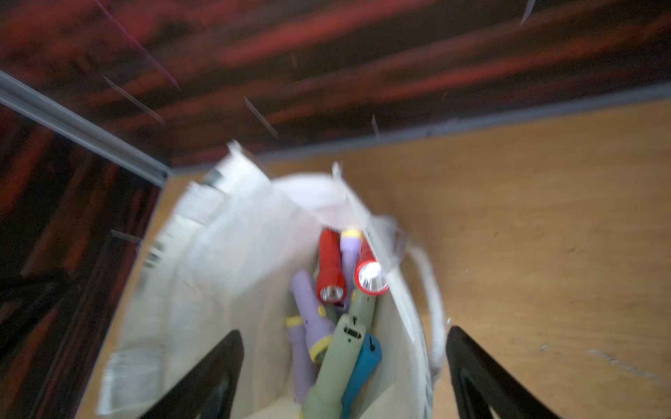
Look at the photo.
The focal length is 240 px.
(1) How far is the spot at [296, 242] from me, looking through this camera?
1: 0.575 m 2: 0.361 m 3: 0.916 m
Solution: 2
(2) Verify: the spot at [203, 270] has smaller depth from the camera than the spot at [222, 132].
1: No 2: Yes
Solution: 2
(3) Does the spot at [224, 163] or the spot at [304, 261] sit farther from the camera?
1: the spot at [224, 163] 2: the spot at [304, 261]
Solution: 2
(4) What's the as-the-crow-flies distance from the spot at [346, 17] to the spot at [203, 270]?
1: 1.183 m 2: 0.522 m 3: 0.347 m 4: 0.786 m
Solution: 3
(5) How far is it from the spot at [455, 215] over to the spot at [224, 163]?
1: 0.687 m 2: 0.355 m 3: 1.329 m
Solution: 2
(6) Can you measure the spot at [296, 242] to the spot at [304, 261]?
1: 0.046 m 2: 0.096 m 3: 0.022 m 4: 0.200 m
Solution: 1
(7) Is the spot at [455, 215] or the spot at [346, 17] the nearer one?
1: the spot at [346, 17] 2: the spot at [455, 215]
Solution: 1
